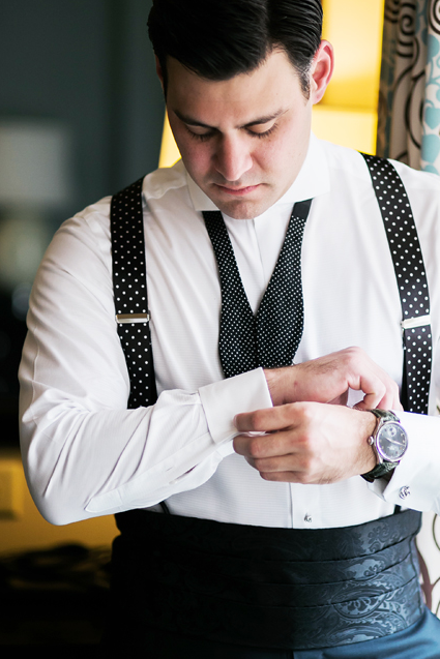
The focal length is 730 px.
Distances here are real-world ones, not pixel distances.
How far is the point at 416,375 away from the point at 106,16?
5.04 feet

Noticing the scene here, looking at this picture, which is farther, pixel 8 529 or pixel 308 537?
pixel 8 529

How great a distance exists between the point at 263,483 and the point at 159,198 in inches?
19.2

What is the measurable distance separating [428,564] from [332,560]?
38cm

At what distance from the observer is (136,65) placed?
2142mm

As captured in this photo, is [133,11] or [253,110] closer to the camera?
[253,110]

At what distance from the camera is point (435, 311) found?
1.14 metres

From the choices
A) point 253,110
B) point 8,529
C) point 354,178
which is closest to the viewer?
point 253,110

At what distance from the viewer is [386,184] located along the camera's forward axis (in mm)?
1178

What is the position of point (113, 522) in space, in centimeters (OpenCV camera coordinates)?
(-30, 54, 208)

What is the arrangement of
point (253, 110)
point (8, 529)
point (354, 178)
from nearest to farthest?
point (253, 110) < point (354, 178) < point (8, 529)

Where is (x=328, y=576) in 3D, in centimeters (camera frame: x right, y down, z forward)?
(16, 36, 106)

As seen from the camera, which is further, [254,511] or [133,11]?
[133,11]

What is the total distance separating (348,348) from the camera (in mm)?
1005

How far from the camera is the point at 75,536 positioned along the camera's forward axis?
2.09m

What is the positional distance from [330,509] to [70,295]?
501mm

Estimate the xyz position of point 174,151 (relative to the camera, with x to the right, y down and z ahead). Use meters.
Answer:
(-0.13, -0.52, 2.14)

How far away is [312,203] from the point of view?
3.91ft

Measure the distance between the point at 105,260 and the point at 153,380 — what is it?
0.67 feet

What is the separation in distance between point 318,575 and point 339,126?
145 cm

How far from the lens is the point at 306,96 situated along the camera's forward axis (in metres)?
1.08

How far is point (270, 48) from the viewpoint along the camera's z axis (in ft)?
3.30

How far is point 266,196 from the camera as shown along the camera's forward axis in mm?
1086
